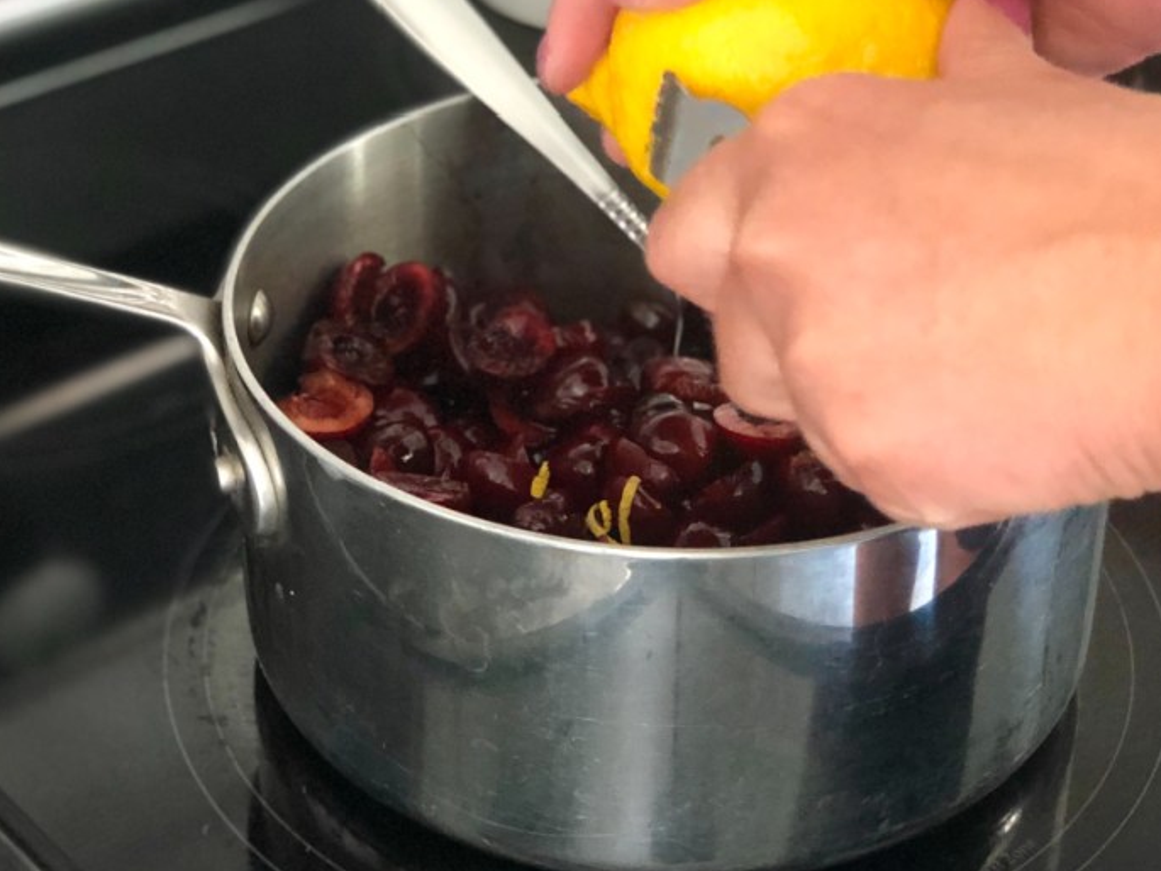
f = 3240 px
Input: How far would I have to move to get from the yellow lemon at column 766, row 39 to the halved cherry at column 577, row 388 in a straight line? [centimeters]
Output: 10.3 cm
